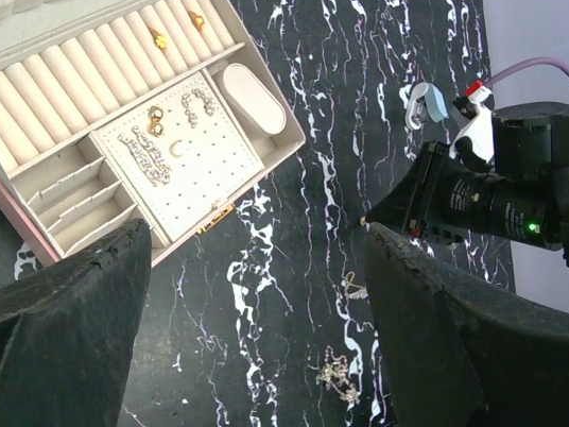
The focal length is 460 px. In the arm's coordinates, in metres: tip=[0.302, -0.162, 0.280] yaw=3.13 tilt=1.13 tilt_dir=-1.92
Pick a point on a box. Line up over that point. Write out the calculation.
Box: pixel (72, 36)
Going straight down, the gripper lands at: (65, 239)
Offset right in the picture ≈ -0.019 m
Offset up in the picture ≈ 0.140 m
Picture right, in the arm's axes = (cos(yaw), sin(yaw)) = (cos(3.13), sin(3.13)) = (-1.000, 0.012)
Picture up, in the arm's axes = (-sin(yaw), cos(yaw)) = (-0.012, -1.000)
Move = offset right · picture right + offset up · picture up = -0.019 · (-1.000, 0.012) + 0.140 · (-0.012, -1.000) = (0.017, -0.140) m
Target = tip + move = (0.302, -0.162) + (0.017, -0.140) = (0.319, -0.302) m
Distance to move = √(0.017² + (-0.140)²) = 0.141 m
Lined up to begin with (within 0.02 m)? 0.141 ≥ 0.02, so no
